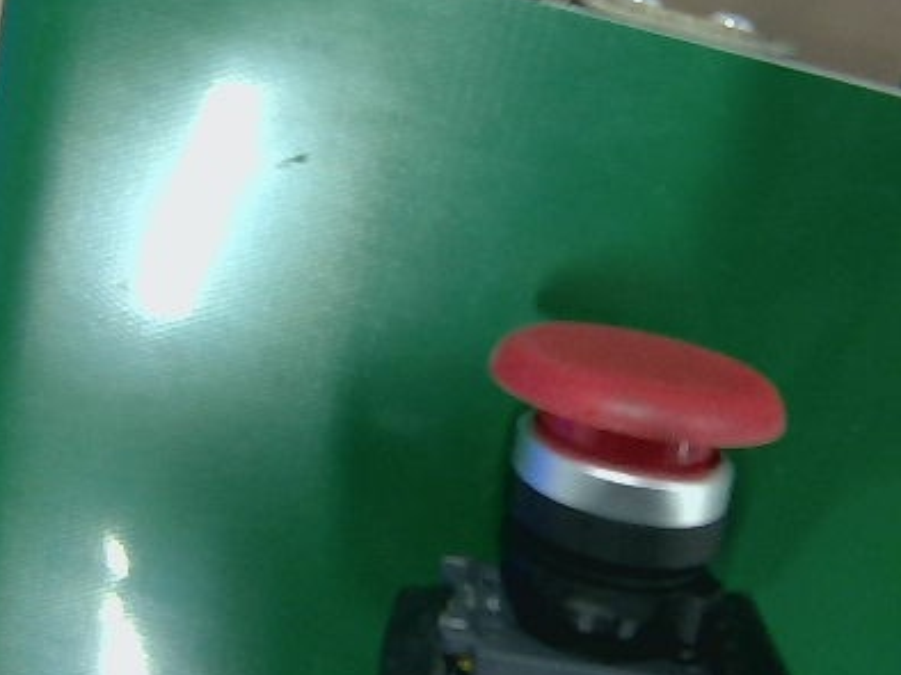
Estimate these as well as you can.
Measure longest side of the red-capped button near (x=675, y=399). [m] Maybe 0.040 meters.
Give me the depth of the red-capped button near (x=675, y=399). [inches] Approximately 5.3 inches.
